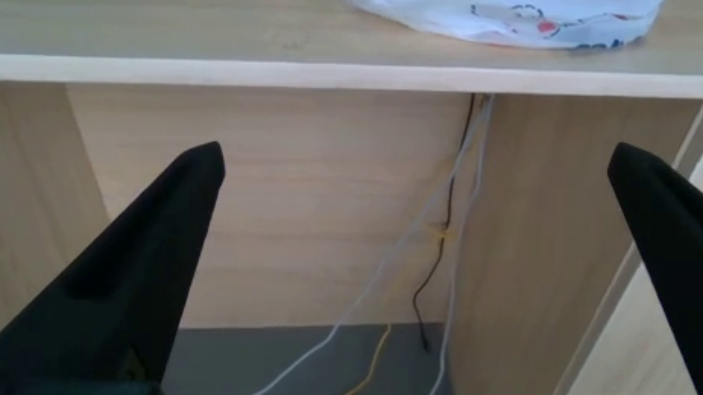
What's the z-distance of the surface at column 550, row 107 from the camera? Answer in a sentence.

The surface at column 550, row 107 sits about 64.7 centimeters away.

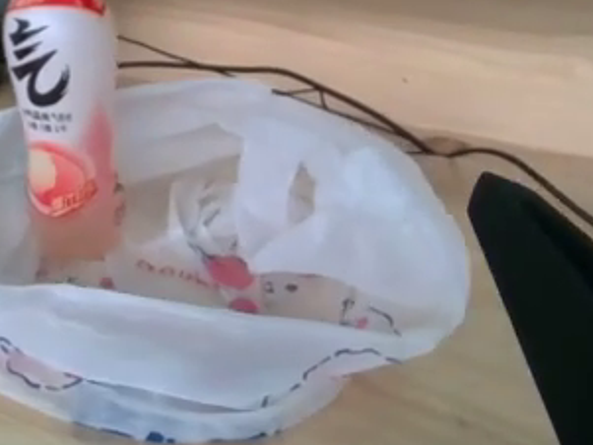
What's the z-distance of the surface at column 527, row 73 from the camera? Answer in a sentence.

The surface at column 527, row 73 sits about 60.9 centimeters away.

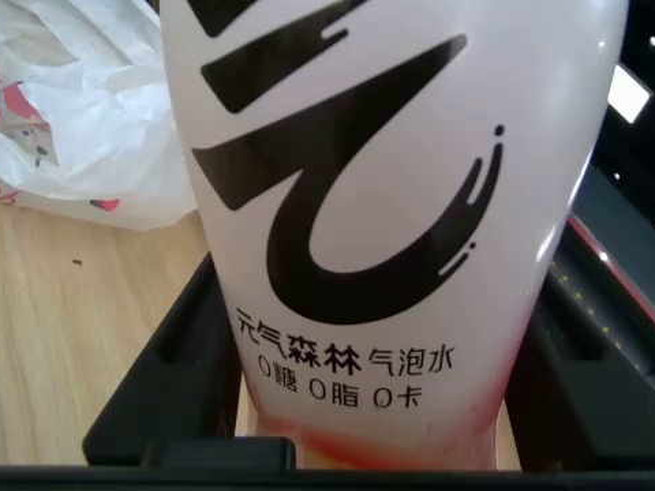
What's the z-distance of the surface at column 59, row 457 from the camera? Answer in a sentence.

The surface at column 59, row 457 sits about 18.6 centimeters away.

